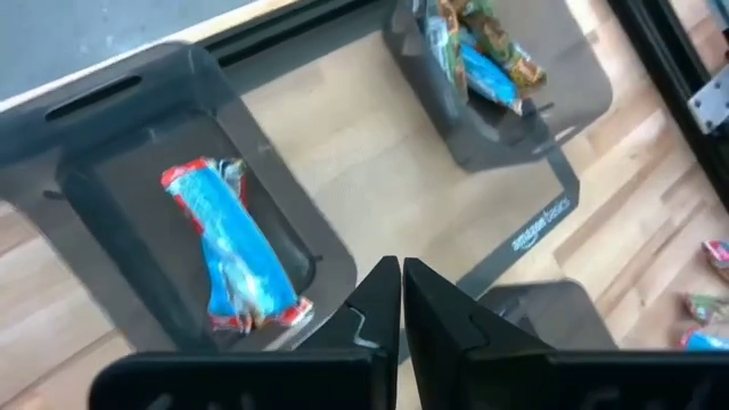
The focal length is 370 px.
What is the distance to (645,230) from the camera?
43.8 cm

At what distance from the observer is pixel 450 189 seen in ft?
1.187

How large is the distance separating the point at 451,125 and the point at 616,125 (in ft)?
0.816

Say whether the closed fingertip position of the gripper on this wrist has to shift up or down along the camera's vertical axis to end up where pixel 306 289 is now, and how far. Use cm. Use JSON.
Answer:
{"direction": "down", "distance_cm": 4.8}

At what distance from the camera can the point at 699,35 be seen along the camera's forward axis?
509 millimetres

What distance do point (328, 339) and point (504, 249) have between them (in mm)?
344

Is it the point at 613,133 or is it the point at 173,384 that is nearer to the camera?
the point at 173,384

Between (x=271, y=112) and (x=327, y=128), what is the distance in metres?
0.050

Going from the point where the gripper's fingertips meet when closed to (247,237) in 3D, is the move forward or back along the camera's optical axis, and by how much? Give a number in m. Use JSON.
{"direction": "forward", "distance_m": 0.137}

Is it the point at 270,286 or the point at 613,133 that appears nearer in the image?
the point at 270,286

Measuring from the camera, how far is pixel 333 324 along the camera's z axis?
0.218 ft

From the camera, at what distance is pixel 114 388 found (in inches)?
1.39

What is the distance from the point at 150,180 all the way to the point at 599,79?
39.4 cm

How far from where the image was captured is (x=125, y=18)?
290 mm

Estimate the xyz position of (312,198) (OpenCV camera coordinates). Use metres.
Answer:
(-0.047, -0.008, 0.319)

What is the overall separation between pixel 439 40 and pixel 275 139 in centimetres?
16.7

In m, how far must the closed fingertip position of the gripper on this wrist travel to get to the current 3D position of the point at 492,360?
0.061

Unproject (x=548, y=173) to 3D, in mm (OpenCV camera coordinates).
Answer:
(198, -38, 403)

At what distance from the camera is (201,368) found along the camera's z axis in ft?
0.113

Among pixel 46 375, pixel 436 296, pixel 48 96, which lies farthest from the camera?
pixel 46 375

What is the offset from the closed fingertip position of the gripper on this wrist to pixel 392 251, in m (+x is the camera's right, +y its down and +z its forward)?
(0.012, 0.020, 0.225)

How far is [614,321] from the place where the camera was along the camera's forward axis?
407 mm

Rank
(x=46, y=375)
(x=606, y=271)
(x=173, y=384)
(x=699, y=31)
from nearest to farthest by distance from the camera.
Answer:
(x=173, y=384) < (x=46, y=375) < (x=606, y=271) < (x=699, y=31)

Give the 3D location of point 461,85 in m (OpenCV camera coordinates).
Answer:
(0.085, -0.110, 0.331)

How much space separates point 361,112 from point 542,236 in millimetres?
230

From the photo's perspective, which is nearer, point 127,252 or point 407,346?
point 127,252

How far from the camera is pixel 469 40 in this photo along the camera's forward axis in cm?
35.6
